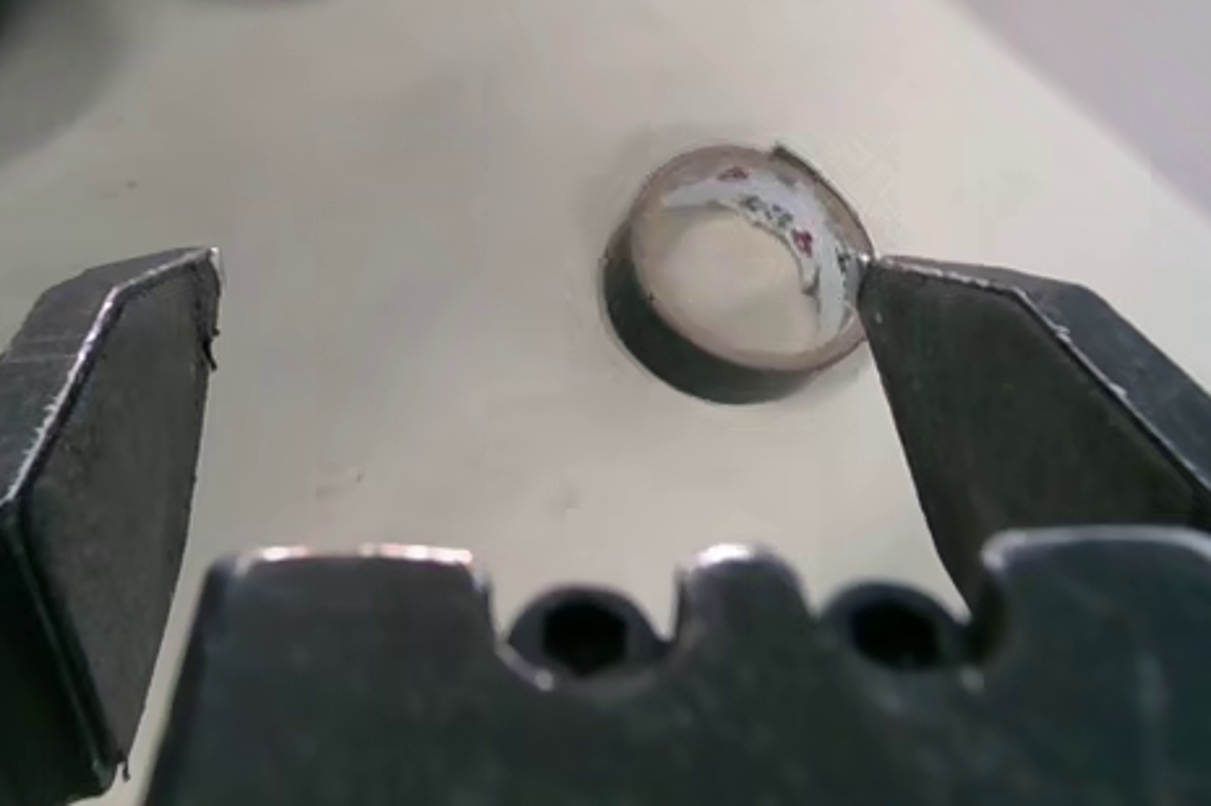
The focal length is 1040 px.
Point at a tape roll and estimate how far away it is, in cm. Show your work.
Position in the image: (771, 191)
Endpoints: (645, 183), (828, 366)
Size in pixels = sqrt((828 - 645)**2 + (366 - 183)**2) = 259 px
Actual size ~ 4.8 cm
Depth = focal length * actual size / size in pixels = 1040 * 4.8 / 259 = 19.3 cm
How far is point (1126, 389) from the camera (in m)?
0.067
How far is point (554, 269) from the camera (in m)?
0.200
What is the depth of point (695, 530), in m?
0.181
